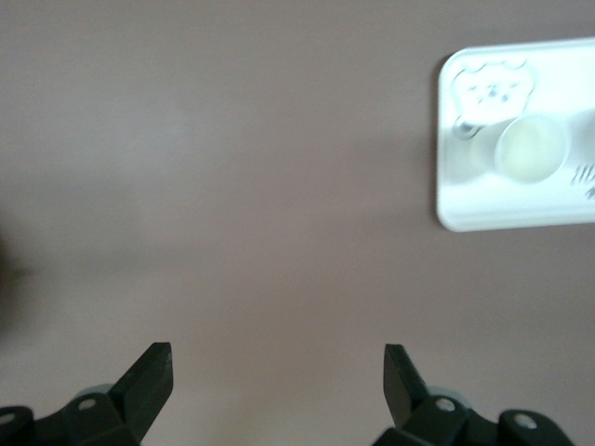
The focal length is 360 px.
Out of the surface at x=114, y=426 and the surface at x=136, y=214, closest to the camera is the surface at x=114, y=426.
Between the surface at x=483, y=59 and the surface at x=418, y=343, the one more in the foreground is the surface at x=483, y=59.
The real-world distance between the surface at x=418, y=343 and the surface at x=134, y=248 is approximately 42.3 cm.
